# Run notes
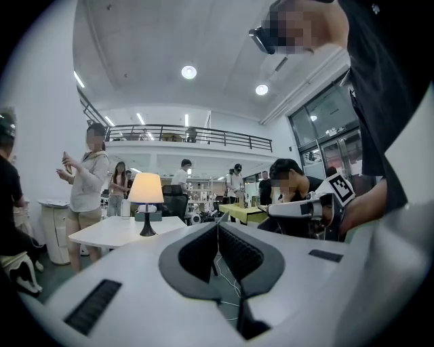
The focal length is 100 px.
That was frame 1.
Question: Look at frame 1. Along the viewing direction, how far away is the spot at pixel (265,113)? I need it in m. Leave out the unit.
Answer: 4.71

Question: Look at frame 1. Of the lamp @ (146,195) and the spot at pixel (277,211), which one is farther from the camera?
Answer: lamp @ (146,195)

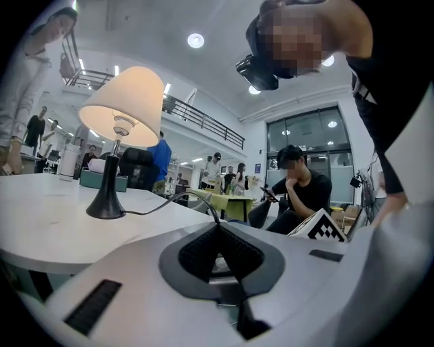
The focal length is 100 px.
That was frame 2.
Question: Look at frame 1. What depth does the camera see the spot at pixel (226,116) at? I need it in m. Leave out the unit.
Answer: 4.60

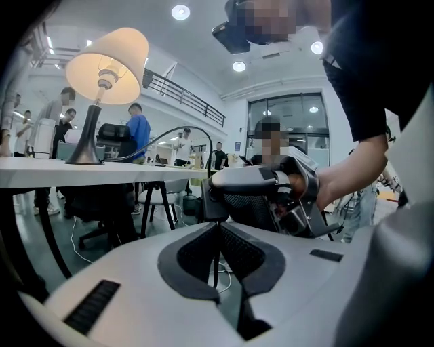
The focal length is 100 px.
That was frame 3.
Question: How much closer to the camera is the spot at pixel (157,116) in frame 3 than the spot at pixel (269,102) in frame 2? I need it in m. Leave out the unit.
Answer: 1.17

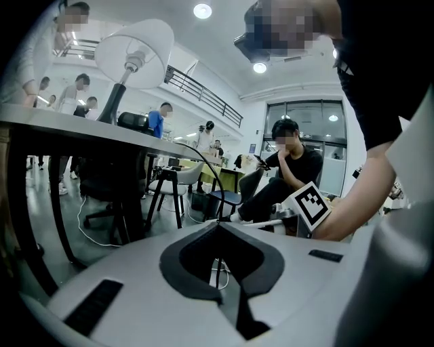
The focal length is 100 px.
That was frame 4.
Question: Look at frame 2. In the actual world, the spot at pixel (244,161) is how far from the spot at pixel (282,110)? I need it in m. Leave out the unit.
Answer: 3.05

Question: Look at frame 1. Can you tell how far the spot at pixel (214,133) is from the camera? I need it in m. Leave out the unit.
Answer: 4.21

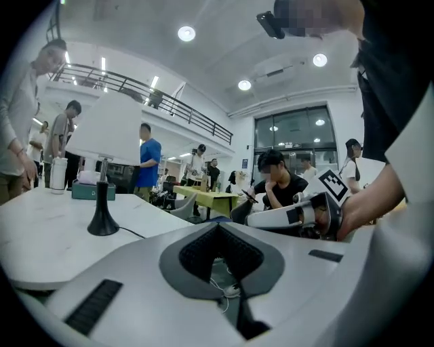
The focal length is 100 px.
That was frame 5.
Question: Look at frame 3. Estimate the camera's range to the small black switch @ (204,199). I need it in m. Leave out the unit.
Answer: 0.11

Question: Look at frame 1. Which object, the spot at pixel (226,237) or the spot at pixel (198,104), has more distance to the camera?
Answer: spot at pixel (198,104)

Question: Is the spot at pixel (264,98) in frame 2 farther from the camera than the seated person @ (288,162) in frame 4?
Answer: Yes

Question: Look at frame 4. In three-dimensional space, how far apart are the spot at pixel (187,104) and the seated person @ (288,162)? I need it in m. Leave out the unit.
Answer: 3.44

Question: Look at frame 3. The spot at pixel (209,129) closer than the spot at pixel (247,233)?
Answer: No

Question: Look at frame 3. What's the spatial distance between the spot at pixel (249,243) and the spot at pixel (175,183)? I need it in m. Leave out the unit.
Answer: 0.87

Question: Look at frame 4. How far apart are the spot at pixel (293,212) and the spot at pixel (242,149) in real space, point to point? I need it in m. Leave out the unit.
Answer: 5.01

